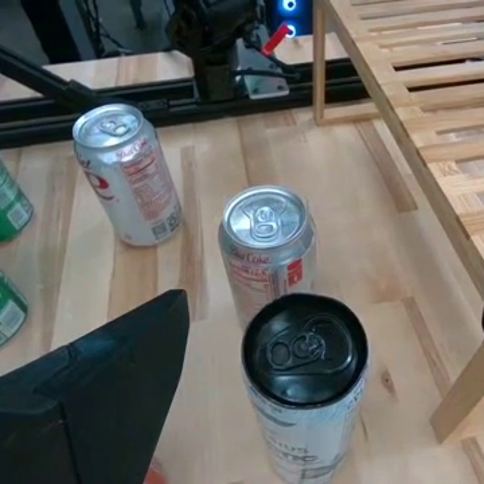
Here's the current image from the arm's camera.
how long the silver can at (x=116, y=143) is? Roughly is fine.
It's about 5 inches long.
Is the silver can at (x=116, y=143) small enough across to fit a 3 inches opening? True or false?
True.
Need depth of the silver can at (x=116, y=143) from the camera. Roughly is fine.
Approximately 13 inches.
